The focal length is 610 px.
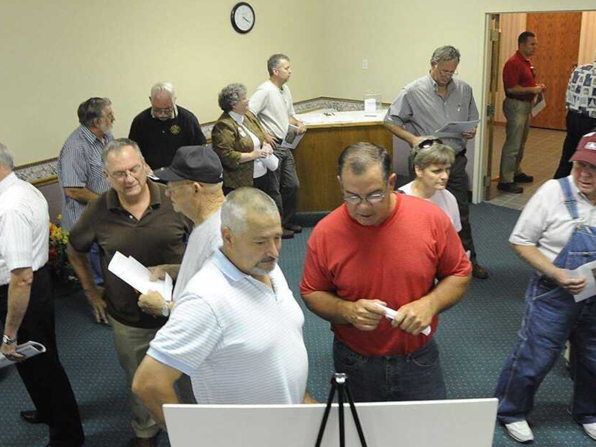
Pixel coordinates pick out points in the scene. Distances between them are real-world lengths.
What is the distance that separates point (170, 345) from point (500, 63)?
28.6 ft

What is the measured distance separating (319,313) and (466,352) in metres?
1.89

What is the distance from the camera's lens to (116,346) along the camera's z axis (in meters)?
2.78

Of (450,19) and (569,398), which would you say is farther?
(450,19)

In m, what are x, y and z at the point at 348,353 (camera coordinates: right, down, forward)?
(0.18, 0.48, 2.27)

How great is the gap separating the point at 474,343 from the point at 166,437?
6.45 feet

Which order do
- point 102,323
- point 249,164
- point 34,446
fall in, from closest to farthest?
point 34,446 < point 102,323 < point 249,164

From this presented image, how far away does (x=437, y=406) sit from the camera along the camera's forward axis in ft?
3.68

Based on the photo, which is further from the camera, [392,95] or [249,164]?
[392,95]

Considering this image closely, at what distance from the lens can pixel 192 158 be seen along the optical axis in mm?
2169

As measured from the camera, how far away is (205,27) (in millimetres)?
6160

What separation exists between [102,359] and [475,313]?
99.0 inches

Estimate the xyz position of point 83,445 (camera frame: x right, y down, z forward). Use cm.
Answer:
(-111, 115, 306)

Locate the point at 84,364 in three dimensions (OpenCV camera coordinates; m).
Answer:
(-1.37, 0.90, 3.80)

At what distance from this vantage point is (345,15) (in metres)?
6.90

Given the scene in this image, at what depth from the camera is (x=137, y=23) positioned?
221 inches

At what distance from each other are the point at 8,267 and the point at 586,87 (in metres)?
4.31

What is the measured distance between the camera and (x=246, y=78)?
21.8 feet

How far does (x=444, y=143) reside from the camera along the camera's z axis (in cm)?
400

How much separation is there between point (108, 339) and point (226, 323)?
2.72 metres

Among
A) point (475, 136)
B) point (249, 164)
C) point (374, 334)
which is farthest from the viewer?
point (475, 136)

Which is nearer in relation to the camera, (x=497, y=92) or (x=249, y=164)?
(x=249, y=164)

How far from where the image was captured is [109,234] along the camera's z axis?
99.8 inches
